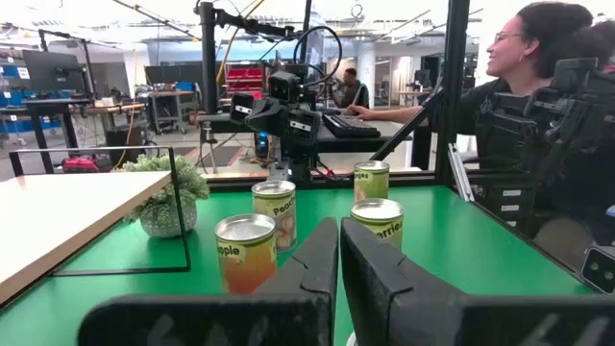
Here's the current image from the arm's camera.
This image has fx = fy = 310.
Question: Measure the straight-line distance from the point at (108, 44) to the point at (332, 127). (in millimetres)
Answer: 5027 millimetres

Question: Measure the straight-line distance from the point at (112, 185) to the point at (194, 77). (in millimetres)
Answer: 5264 millimetres

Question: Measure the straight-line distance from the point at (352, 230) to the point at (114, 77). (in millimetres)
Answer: 5930 millimetres

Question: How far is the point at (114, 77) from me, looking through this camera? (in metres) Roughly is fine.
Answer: 4.89 metres

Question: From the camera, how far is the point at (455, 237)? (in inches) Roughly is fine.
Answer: 21 inches

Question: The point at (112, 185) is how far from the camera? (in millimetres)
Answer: 350 millimetres

